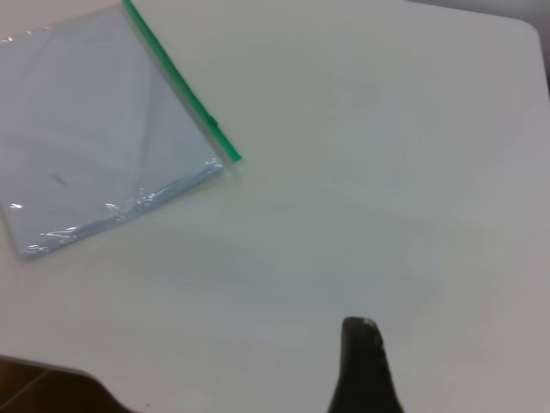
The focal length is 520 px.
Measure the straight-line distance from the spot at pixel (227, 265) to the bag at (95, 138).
It's about 21.4 cm.
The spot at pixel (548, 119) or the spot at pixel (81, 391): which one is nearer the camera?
The spot at pixel (81, 391).
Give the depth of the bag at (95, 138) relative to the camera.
The bag at (95, 138) sits about 58.1 cm away.
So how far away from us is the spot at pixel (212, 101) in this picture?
61.5 cm or so.
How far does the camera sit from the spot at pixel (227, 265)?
Around 50.8 cm.
